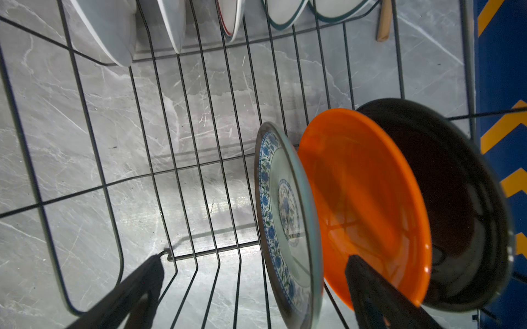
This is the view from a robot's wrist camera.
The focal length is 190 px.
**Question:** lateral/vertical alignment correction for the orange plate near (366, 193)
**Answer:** Right 3.3 inches and up 0.1 inches.

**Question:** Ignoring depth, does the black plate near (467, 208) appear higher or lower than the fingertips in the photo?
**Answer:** Higher.

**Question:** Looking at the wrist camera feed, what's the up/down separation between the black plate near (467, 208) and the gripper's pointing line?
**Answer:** Up 0.6 inches.

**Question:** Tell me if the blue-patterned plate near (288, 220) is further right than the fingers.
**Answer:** Yes.

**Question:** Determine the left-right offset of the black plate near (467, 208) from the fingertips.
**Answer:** Right 4.8 inches.

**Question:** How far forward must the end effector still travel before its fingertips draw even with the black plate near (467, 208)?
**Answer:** 0.8 inches.

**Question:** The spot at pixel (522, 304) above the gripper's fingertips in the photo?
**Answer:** No.

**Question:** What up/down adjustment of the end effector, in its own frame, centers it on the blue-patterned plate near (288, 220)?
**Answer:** Down 1.4 inches.

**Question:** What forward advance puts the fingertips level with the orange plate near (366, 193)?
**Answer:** 2.0 inches.

